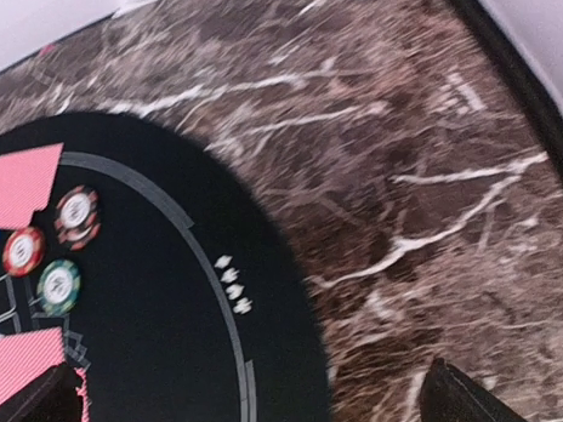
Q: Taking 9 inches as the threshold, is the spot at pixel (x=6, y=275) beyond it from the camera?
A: Yes
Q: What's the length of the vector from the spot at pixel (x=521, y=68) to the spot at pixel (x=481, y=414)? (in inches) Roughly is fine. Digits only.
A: 13
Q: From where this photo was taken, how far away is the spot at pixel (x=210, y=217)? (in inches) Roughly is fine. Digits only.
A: 11
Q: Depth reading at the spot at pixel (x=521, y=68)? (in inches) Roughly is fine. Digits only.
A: 12
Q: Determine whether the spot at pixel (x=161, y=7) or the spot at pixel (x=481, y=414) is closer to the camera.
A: spot at pixel (x=481, y=414)
